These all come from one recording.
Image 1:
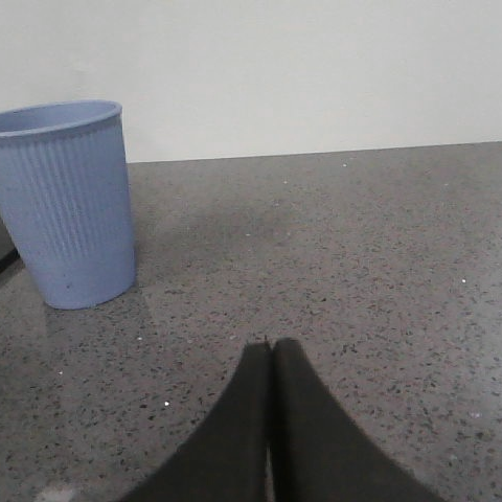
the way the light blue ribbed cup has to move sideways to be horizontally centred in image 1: right.
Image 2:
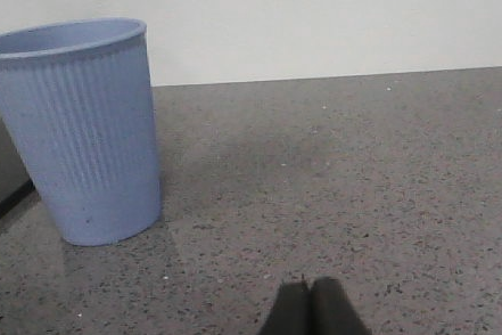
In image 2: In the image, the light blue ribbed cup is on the left.
